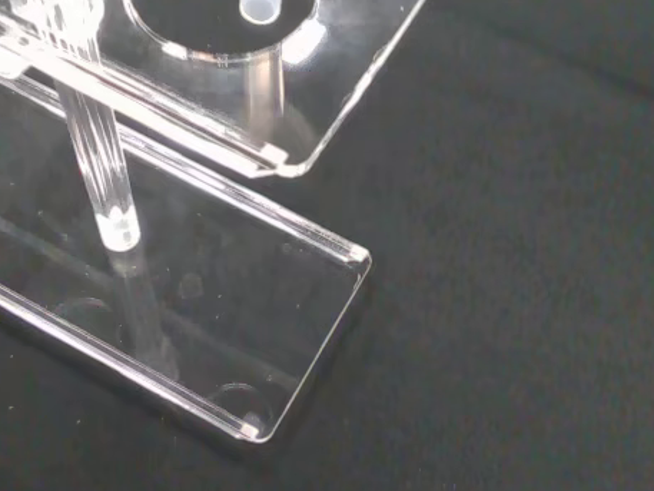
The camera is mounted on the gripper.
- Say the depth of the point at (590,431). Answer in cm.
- 36.0 cm
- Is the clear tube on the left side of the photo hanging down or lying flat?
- It is hanging down, with its tip pointing toward the lower clear plate.
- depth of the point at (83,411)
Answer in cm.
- 34.7 cm
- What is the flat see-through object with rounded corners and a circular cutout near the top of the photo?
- It is a clear plastic-looking plate that forms the upper part of a stand.
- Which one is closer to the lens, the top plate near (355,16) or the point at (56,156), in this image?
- the top plate near (355,16)
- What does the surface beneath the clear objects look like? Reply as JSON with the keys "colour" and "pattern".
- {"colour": "black", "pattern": "plain"}
